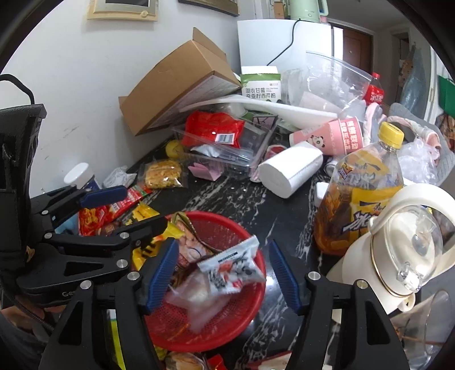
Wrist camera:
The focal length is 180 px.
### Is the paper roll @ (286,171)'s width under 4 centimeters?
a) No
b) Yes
a) No

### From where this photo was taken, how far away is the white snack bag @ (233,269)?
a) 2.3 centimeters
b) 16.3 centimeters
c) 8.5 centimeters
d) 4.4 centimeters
b) 16.3 centimeters

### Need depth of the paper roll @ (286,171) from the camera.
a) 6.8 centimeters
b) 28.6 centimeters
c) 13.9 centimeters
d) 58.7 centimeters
b) 28.6 centimeters

